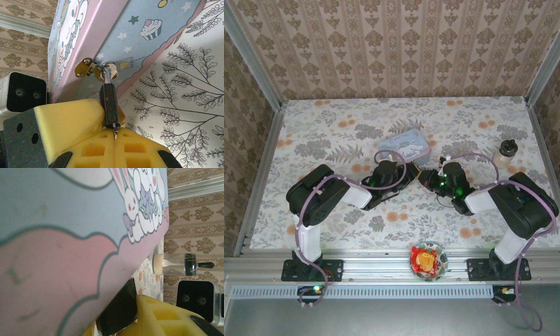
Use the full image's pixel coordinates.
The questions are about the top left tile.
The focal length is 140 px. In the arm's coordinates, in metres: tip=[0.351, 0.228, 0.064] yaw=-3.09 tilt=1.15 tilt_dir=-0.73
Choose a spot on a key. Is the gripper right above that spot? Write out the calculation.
Key: pixel (115, 133)
Going straight down, the gripper lands at: (114, 136)
Offset right in the picture ~ 0.009 m
Offset up in the picture ~ 0.003 m
Picture right, in the arm's axes = (cos(yaw), sin(yaw)) = (cos(-3.09), sin(-3.09)) = (-0.999, -0.052)
Picture up, in the arm's axes = (-sin(yaw), cos(yaw)) = (0.052, -0.999)
Move = offset right * picture right + offset up * picture up = 0.009 * (-0.999, -0.052) + 0.003 * (0.052, -0.999) = (-0.009, -0.003) m
Target = tip + move = (0.351, 0.228) + (-0.009, -0.003) = (0.342, 0.225) m
Length of the move = sqrt((-0.009)**2 + (-0.003)**2) = 0.009 m
Lined up (within 0.02 m)? 0.009 < 0.02, so yes
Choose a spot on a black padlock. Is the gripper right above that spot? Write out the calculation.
Black padlock: pixel (110, 103)
Going straight down, the gripper lands at: (114, 136)
Offset right in the picture ~ 0.006 m, after correcting for the viewing angle (in raw pixels, the point is left of the landing spot)
Offset up in the picture ~ 0.021 m
Picture right, in the arm's axes = (cos(yaw), sin(yaw)) = (cos(-3.09), sin(-3.09)) = (-0.999, -0.052)
Picture up, in the arm's axes = (-sin(yaw), cos(yaw)) = (0.052, -0.999)
Move = offset right * picture right + offset up * picture up = 0.006 * (-0.999, -0.052) + 0.021 * (0.052, -0.999) = (-0.005, -0.021) m
Target = tip + move = (0.351, 0.228) + (-0.005, -0.021) = (0.346, 0.207) m
Length of the move = sqrt((-0.005)**2 + (-0.021)**2) = 0.022 m
Lined up (within 0.02 m)? 0.022 >= 0.02, so no
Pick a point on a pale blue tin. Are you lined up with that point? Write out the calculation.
Pale blue tin: pixel (140, 38)
Going straight down, the gripper lands at: (114, 136)
Offset right in the picture ~ 0.018 m
Offset up in the picture ~ 0.070 m
Picture right, in the arm's axes = (cos(yaw), sin(yaw)) = (cos(-3.09), sin(-3.09)) = (-0.999, -0.052)
Picture up, in the arm's axes = (-sin(yaw), cos(yaw)) = (0.052, -0.999)
Move = offset right * picture right + offset up * picture up = 0.018 * (-0.999, -0.052) + 0.070 * (0.052, -0.999) = (-0.014, -0.071) m
Target = tip + move = (0.351, 0.228) + (-0.014, -0.071) = (0.337, 0.157) m
Length of the move = sqrt((-0.014)**2 + (-0.071)**2) = 0.072 m
Lined up (within 0.02 m)? 0.072 >= 0.02, so no
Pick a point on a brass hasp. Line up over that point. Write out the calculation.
Brass hasp: pixel (83, 68)
Going straight down, the gripper lands at: (114, 136)
Offset right in the picture ~ -0.013 m
Offset up in the picture ~ 0.050 m
Picture right, in the arm's axes = (cos(yaw), sin(yaw)) = (cos(-3.09), sin(-3.09)) = (-0.999, -0.052)
Picture up, in the arm's axes = (-sin(yaw), cos(yaw)) = (0.052, -0.999)
Move = offset right * picture right + offset up * picture up = -0.013 * (-0.999, -0.052) + 0.050 * (0.052, -0.999) = (0.016, -0.049) m
Target = tip + move = (0.351, 0.228) + (0.016, -0.049) = (0.367, 0.179) m
Length of the move = sqrt(0.016**2 + (-0.049)**2) = 0.052 m
Lined up before moving (within 0.02 m)? 0.052 >= 0.02, so no
